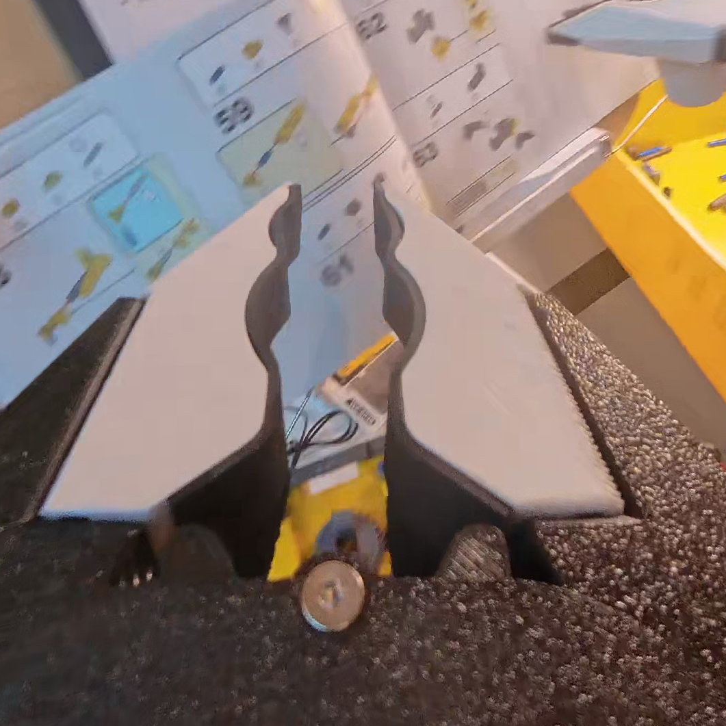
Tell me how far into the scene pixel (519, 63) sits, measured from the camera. It's roughly 0.245 meters from the lens.
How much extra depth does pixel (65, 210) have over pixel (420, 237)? The gap is 0.060 meters.
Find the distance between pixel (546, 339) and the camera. Around 0.089 meters.
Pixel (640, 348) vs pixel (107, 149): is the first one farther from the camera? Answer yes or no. yes
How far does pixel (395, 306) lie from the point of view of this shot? The camera is 0.107 meters from pixel (395, 306).
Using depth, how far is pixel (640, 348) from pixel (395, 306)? Close to 0.340 meters.
